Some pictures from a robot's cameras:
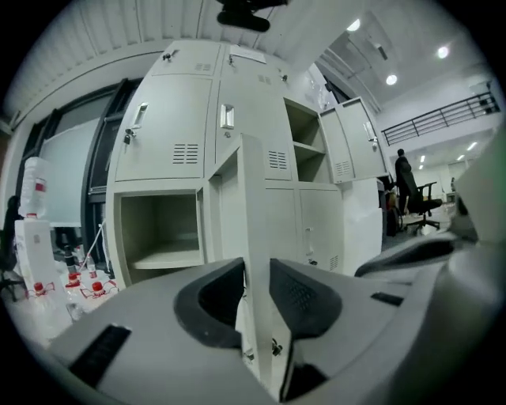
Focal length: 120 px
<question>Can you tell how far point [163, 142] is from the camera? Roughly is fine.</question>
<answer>27 cm</answer>
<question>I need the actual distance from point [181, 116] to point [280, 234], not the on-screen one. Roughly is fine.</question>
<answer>51 cm</answer>
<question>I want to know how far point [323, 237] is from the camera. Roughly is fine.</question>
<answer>50 cm</answer>
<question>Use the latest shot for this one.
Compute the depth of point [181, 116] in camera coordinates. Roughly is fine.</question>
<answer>30 cm</answer>
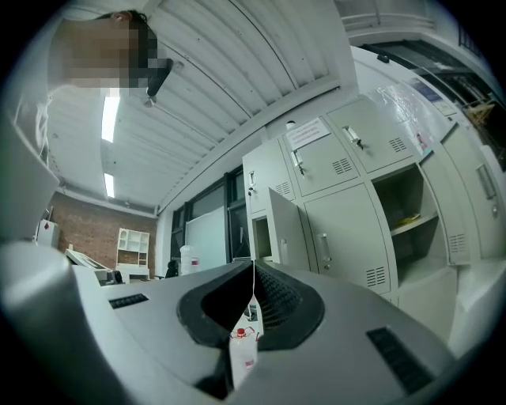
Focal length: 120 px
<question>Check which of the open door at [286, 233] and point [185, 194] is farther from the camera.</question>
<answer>point [185, 194]</answer>
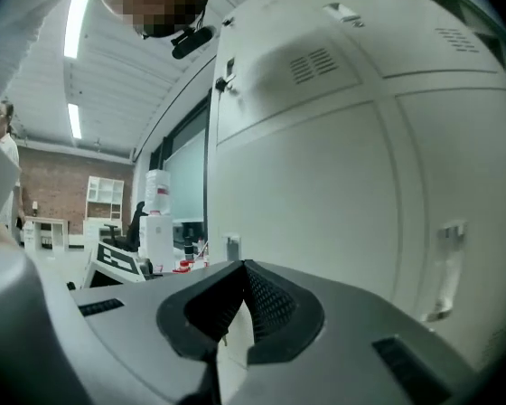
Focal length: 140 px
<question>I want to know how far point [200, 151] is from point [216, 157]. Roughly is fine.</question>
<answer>168 cm</answer>
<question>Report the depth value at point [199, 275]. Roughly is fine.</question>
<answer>8 cm</answer>
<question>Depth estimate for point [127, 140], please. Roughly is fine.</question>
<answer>258 cm</answer>
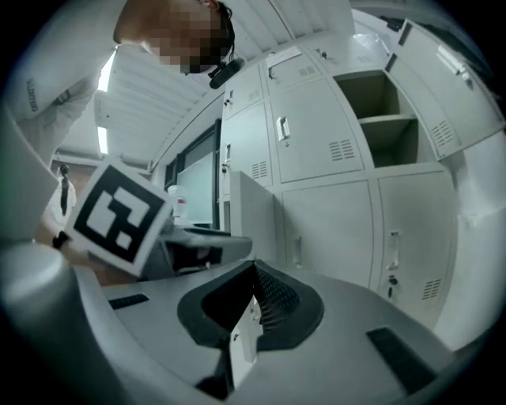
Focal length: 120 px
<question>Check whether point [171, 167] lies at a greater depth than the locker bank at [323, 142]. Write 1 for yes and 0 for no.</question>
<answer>1</answer>
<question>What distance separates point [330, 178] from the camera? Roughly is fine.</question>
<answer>32 cm</answer>
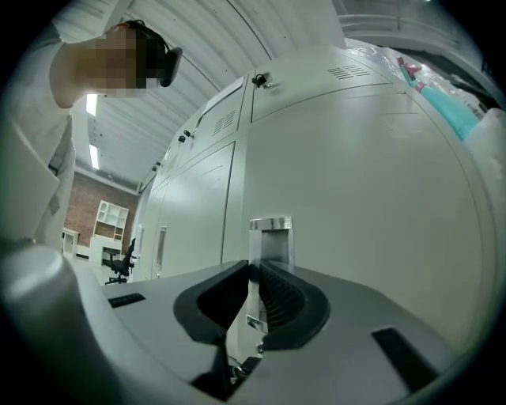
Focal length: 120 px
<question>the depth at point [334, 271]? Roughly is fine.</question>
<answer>7 cm</answer>
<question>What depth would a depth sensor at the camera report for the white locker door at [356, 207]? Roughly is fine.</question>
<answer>8 cm</answer>
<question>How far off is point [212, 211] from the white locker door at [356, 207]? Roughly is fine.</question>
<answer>17 cm</answer>
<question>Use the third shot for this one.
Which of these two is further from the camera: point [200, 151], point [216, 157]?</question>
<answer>point [200, 151]</answer>
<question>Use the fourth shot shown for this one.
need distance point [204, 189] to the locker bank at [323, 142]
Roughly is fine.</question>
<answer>202 cm</answer>
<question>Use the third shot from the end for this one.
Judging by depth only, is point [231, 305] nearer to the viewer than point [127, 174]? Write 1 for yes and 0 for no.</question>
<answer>1</answer>
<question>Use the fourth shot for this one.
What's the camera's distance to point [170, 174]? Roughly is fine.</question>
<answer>316 cm</answer>
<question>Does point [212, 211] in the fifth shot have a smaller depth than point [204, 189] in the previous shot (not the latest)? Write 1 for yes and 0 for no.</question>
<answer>1</answer>
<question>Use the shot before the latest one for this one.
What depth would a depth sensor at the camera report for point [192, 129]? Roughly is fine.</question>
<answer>208 cm</answer>
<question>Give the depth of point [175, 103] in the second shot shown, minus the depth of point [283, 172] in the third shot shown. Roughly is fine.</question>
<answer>92 cm</answer>
